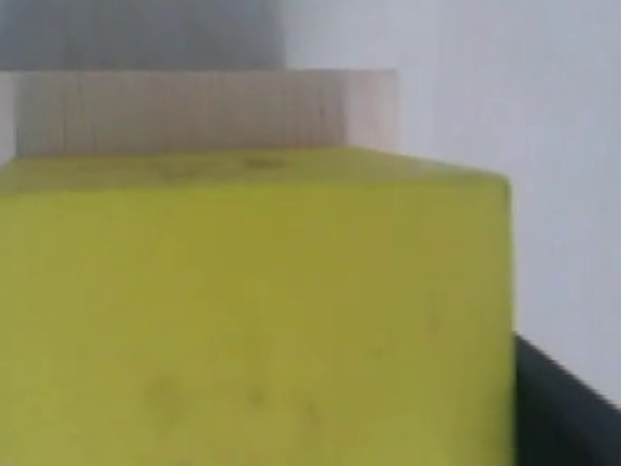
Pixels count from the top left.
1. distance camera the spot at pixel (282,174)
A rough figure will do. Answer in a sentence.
I'd say 101 mm.
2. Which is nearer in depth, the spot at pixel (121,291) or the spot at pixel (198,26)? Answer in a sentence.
That would be the spot at pixel (121,291).
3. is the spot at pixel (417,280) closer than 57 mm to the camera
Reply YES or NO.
NO
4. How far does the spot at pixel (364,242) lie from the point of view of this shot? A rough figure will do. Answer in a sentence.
It's about 93 mm away.
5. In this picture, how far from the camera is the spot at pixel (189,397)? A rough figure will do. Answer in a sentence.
The depth is 89 mm.
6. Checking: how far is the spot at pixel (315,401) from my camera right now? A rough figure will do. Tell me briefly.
About 93 mm.
